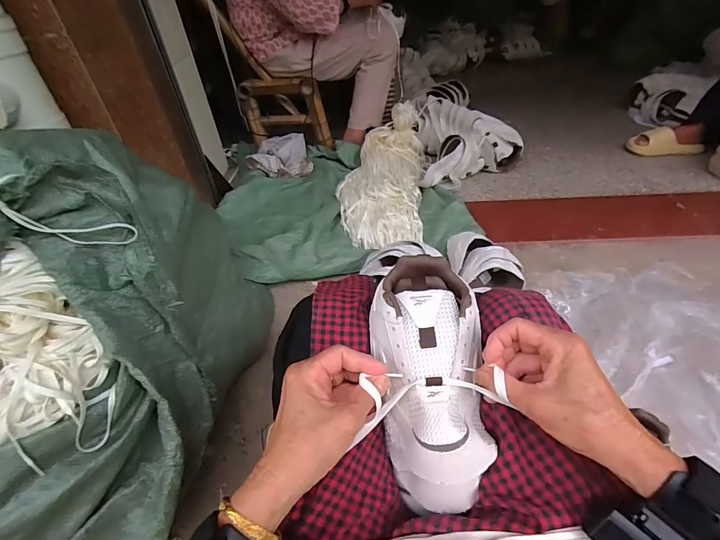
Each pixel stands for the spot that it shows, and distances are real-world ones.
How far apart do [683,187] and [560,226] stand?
447mm

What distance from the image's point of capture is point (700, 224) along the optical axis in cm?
96.5

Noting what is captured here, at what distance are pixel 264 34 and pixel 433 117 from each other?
607mm

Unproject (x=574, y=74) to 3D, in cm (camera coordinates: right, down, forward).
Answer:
(108.5, -99.1, 186.4)

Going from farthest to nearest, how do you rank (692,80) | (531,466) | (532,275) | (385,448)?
(692,80), (532,275), (385,448), (531,466)

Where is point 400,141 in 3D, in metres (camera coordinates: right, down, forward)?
(0.141, -0.451, 1.291)

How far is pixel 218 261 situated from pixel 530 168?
41.67 inches

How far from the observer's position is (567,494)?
11.78 inches

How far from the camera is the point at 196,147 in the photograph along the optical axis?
1.08 meters

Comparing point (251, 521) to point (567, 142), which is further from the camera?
point (567, 142)

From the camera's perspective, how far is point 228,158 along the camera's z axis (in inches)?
56.98

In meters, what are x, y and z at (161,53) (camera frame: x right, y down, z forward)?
(-0.498, -0.544, 0.926)

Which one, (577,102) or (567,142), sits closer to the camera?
(567,142)

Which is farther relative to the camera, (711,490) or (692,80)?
(692,80)

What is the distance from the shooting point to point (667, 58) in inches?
68.63

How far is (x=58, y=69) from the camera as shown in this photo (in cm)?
72.1

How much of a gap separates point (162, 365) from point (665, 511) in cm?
58.0

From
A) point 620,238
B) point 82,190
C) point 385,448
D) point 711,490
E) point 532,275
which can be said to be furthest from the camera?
point 620,238

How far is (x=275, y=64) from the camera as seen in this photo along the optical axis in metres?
1.22

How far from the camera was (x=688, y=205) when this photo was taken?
103.1cm

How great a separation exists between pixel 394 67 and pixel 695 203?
1.00m

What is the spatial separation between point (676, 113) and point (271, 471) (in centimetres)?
184.4

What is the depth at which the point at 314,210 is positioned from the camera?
1.15 m
